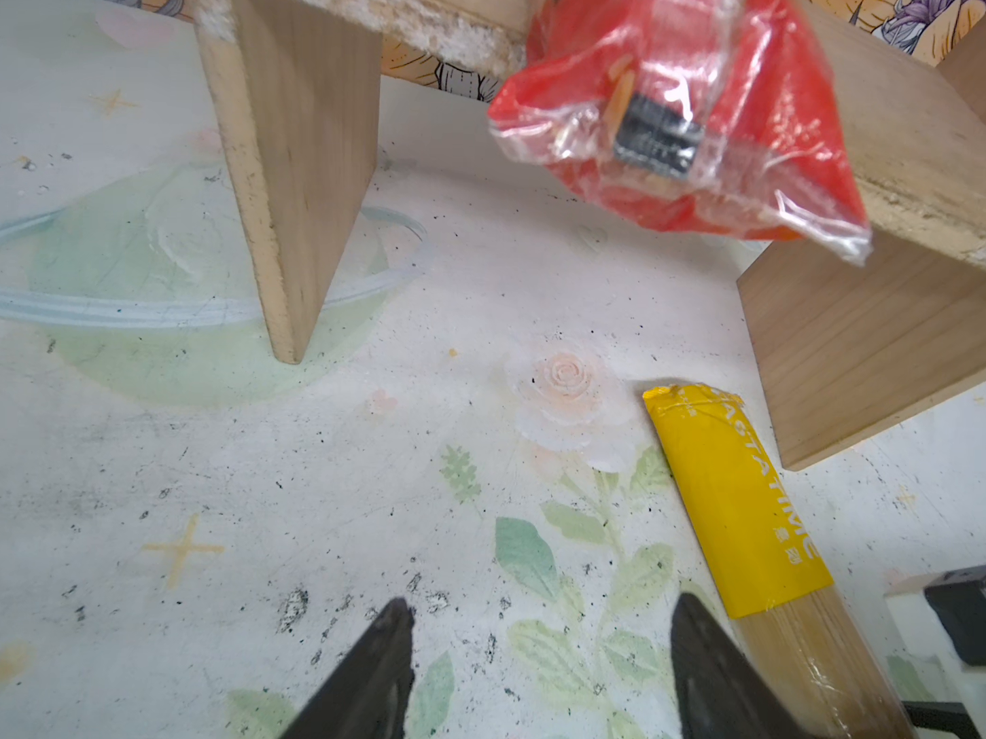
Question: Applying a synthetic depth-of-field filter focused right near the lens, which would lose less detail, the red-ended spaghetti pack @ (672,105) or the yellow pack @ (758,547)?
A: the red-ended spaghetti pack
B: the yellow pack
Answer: A

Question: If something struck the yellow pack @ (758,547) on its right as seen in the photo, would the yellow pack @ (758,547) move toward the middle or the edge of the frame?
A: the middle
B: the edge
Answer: A

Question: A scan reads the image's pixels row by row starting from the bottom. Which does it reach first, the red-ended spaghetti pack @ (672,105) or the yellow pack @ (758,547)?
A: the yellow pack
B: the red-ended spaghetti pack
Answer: A

